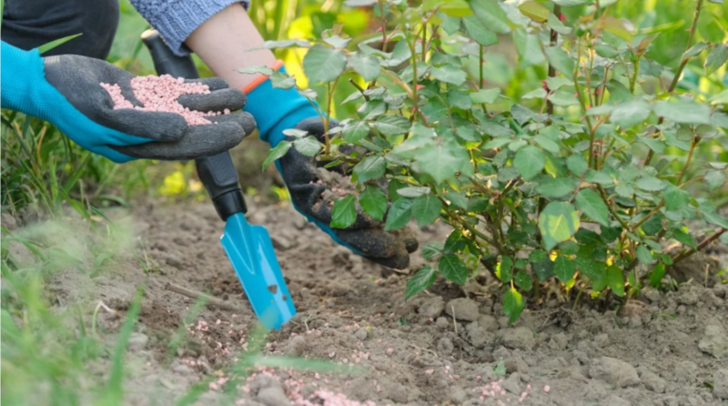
Q: How far away does the blue and gray gardening glove @ (x=307, y=177) sit from the point where this was shot? No need to be exact. Answer in a sentence.
A: The distance between the lens and the blue and gray gardening glove @ (x=307, y=177) is 101 centimetres.
Q: Give the depth of the black handle grip @ (x=211, y=165) relative to the camera. No need to be exact. Answer in a sentence.
A: The black handle grip @ (x=211, y=165) sits 104 centimetres from the camera.
Q: camera to the blue garden trowel @ (x=232, y=210) distance pls
No need to be exact. Answer in a sentence.
A: From the viewpoint of this photo, the blue garden trowel @ (x=232, y=210) is 105 centimetres away.
Q: Camera-to-blue glove cuff @ (x=278, y=110) range? No need to be exact. Answer in a sentence.
A: In camera coordinates, the blue glove cuff @ (x=278, y=110) has a depth of 104 centimetres.
